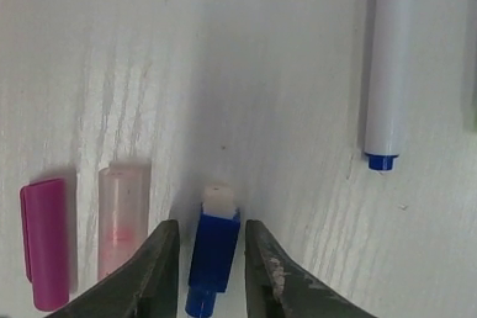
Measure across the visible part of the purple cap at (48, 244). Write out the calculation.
Actual size ≈ 1.3 cm
Edges: (24, 245), (66, 244)
Size in pixels = sqrt((66 - 24)^2 + (245 - 244)^2) = 42 px
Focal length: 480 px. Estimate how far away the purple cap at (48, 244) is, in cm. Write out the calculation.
Distance = focal length * actual size / size in pixels = 480 * 1.3 / 42 = 14.9 cm
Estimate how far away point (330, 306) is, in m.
0.083
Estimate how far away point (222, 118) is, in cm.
14.3
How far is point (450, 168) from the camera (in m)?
0.145
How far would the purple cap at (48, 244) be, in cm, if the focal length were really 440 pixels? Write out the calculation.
Distance = focal length * actual size / size in pixels = 440 * 1.3 / 42 = 13.6 cm
